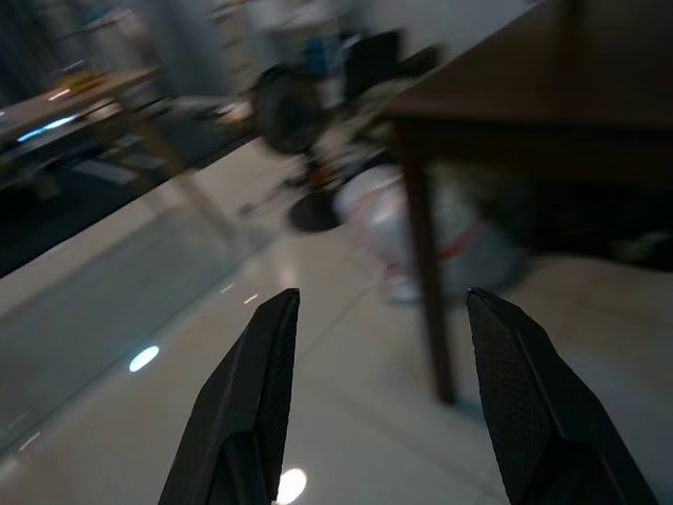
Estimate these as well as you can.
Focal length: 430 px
Let me know the depth of the surface at [245, 360]. Roughly is fine. Roughly 81 mm.
How far from the camera would you say the surface at [362, 216] is? Roughly is fine. I'd estimate 1221 mm.
Estimate the distance from the camera to the surface at [273, 317]. Roughly is fine. It's 95 mm away.
What's the z-distance of the surface at [527, 426] from the camera? Roughly is fine. The camera is 74 mm from the surface at [527, 426].
What depth would a depth sensor at the camera report for the surface at [374, 255]? Roughly is fine. The surface at [374, 255] sits about 1260 mm away.
the depth at the surface at [264, 432]? Roughly is fine. I'd estimate 72 mm.
From the camera, how far is the surface at [65, 103]? Roughly is fine. Looks like 1338 mm.
